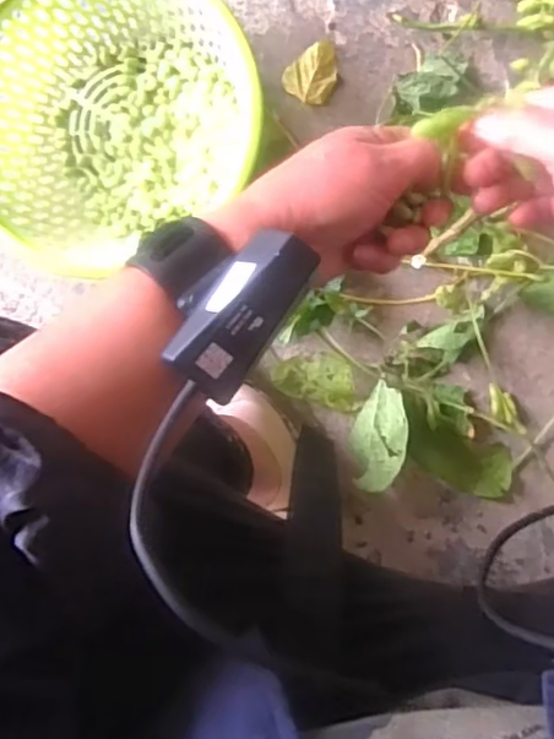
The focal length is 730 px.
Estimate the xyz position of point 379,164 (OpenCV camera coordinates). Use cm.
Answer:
(4.9, -9.9, 33.5)

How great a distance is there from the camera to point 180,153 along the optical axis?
676mm

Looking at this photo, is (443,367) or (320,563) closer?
(320,563)

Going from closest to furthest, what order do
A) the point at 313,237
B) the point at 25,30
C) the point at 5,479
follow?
the point at 5,479 < the point at 313,237 < the point at 25,30

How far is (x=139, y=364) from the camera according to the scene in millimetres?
307

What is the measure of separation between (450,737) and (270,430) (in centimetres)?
40.5

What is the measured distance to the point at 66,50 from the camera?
68.1cm

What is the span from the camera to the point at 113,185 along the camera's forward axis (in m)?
0.700

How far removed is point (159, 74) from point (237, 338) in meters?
0.482

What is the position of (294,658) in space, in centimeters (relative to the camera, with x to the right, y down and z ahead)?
(0.9, 12.8, 35.8)

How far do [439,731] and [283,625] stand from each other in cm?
12.3

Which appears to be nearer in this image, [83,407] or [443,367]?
[83,407]

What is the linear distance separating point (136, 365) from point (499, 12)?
0.529 m

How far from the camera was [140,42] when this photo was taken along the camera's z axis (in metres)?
0.683

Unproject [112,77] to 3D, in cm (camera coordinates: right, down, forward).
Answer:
(-16.3, -28.8, 68.8)

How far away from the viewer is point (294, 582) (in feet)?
1.264

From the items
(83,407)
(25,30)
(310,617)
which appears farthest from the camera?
(25,30)

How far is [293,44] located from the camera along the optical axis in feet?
2.182

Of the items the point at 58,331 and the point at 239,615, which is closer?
the point at 58,331

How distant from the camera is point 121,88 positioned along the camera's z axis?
686 mm

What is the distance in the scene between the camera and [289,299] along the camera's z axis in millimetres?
290

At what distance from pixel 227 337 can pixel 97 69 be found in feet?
1.714

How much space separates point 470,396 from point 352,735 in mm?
465
